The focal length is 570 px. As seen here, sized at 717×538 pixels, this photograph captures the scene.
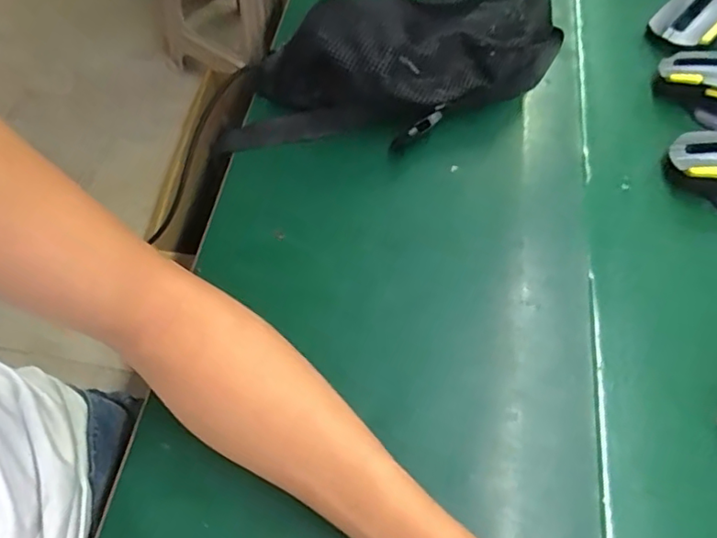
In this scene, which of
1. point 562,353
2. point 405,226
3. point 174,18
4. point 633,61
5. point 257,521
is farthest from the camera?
point 174,18

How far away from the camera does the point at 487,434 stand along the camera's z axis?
377 mm

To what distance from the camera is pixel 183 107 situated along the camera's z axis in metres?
1.50

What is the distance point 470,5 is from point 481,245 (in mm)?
222

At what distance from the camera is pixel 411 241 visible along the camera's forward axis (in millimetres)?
464

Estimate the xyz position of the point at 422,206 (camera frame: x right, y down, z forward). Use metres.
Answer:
(0.053, -0.052, 0.481)

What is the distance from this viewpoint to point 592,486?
1.202ft

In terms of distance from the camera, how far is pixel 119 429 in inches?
19.46

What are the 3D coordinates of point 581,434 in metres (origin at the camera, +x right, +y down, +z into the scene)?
(0.147, 0.110, 0.384)

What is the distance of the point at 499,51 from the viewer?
492mm

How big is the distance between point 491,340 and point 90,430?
33.9cm

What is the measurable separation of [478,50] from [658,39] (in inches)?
8.42

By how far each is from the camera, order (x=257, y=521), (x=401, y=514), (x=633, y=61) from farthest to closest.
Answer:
(x=633, y=61) > (x=257, y=521) > (x=401, y=514)

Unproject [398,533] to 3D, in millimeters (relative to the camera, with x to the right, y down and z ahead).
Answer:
(21, 137, 296)

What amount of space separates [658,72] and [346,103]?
303 mm

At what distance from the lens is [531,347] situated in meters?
0.42

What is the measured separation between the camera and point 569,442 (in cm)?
37.9

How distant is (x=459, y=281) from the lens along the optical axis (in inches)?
17.59

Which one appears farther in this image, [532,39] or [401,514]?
[532,39]

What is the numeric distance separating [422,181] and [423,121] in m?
0.05

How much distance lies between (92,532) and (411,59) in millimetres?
452

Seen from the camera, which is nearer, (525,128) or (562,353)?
(562,353)

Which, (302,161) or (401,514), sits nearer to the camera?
(401,514)
